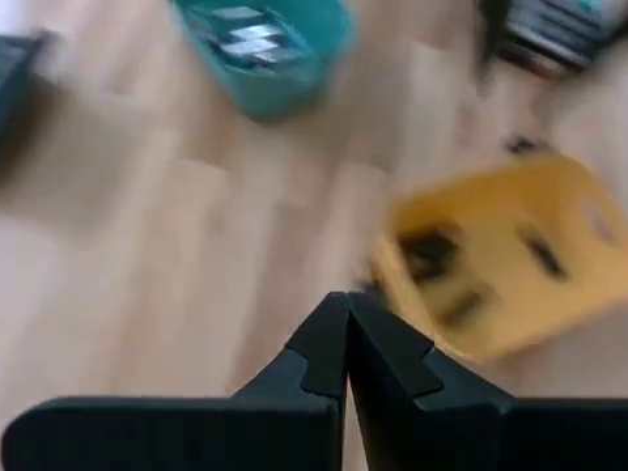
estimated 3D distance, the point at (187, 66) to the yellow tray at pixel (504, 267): 29.7cm.
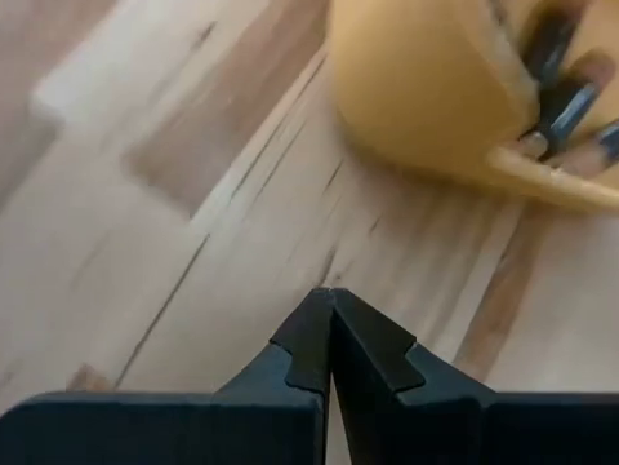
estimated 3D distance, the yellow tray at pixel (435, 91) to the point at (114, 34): 7.6cm.
